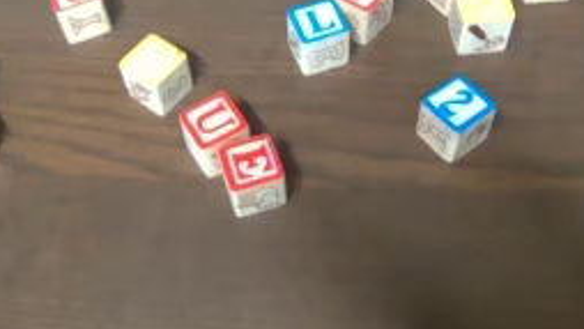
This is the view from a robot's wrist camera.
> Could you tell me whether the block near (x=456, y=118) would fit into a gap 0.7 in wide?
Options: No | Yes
No
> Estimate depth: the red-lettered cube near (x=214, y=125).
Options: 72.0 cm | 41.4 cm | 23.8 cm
41.4 cm
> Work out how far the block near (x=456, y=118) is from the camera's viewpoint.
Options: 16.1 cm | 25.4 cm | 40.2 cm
40.2 cm
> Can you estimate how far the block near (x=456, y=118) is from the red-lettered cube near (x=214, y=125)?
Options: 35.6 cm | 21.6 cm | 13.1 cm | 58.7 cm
13.1 cm
